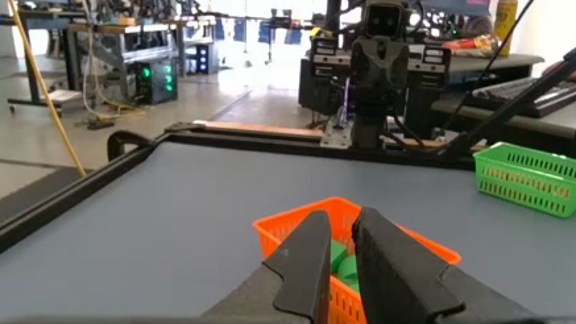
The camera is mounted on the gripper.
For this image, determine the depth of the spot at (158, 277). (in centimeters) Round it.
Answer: approximately 41 centimeters
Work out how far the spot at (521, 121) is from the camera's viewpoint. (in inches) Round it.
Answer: approximately 31 inches
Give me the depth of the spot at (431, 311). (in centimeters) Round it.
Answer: approximately 6 centimeters
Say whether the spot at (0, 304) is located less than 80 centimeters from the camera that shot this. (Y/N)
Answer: Y
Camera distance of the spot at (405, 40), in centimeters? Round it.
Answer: approximately 58 centimeters
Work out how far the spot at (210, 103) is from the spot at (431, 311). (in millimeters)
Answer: approximately 4564 millimeters
